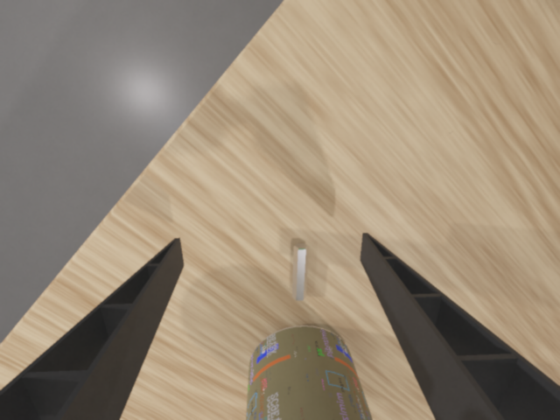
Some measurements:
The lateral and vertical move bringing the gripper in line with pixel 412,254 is 9.0cm to the right and 2.2cm down.
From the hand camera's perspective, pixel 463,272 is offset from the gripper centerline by 3.7cm down.
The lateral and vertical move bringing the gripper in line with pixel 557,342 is 21.3cm to the right and 10.0cm down.
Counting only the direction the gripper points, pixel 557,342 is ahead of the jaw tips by 2.9cm.
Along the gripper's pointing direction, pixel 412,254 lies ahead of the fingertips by 3.0cm.
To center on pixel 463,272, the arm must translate right.
